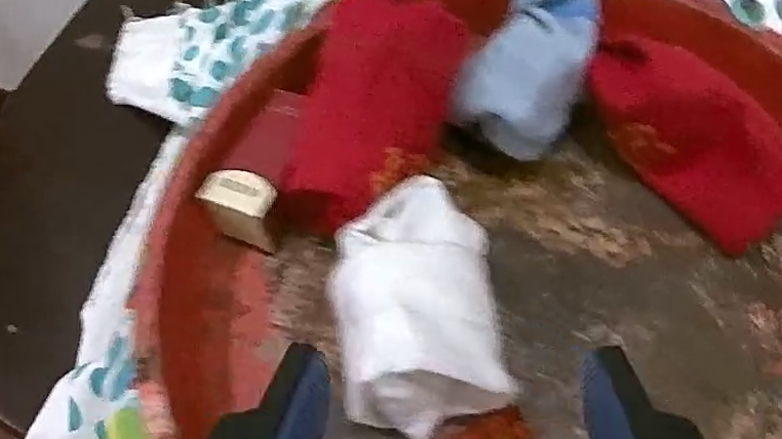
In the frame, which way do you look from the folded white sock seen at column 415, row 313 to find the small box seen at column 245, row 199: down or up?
up
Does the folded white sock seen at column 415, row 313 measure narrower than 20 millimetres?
no
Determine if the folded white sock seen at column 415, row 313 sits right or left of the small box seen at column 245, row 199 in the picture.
right
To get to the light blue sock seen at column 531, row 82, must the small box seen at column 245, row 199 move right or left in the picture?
right
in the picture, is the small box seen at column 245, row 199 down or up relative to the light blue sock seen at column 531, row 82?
down
